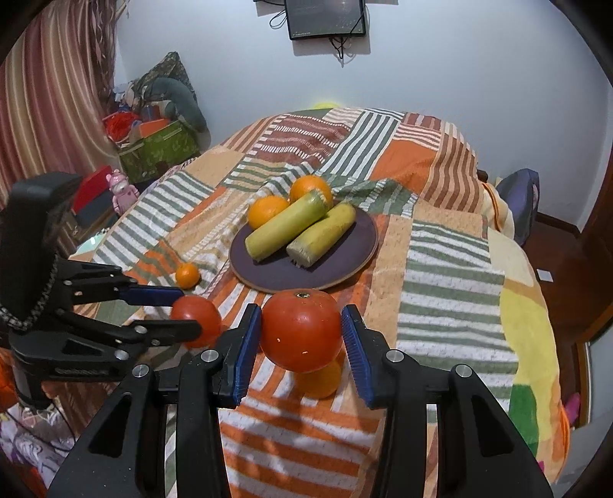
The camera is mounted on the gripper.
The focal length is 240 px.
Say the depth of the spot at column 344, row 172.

44.9 cm

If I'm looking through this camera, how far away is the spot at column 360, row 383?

7.4 cm

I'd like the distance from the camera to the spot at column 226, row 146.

53.7 cm

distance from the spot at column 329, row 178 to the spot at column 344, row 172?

3.4 cm

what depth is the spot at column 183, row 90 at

116.7 cm

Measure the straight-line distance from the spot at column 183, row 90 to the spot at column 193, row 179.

127.2 cm

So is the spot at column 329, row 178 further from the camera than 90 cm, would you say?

no

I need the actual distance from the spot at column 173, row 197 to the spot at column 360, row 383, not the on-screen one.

48.6 cm

